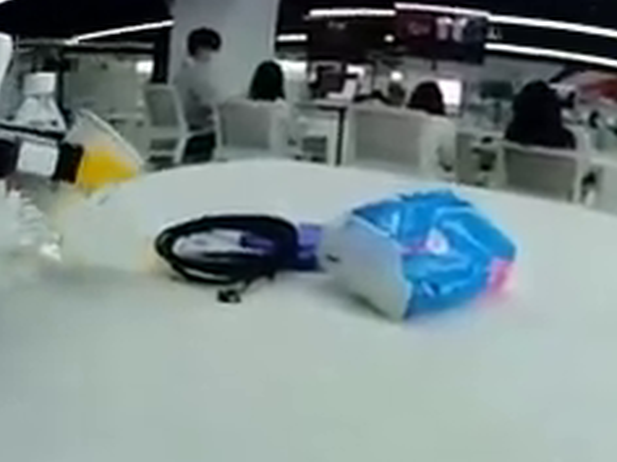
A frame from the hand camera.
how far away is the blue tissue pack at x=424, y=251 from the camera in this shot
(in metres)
0.422 m.
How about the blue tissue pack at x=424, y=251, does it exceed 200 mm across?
Nope.
